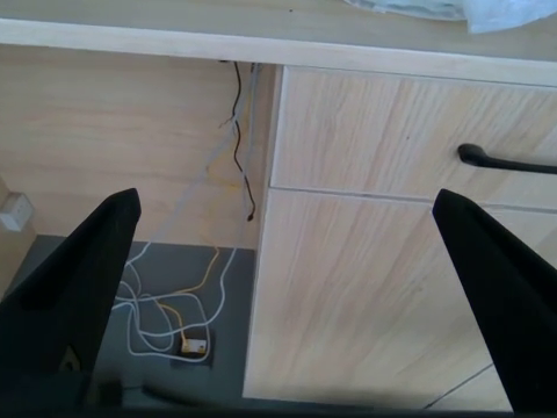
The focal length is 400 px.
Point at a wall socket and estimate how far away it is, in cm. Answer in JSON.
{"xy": [15, 210], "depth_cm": 111.0}
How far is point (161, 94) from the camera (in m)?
0.874
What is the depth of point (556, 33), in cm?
27.8
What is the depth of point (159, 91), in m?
0.866
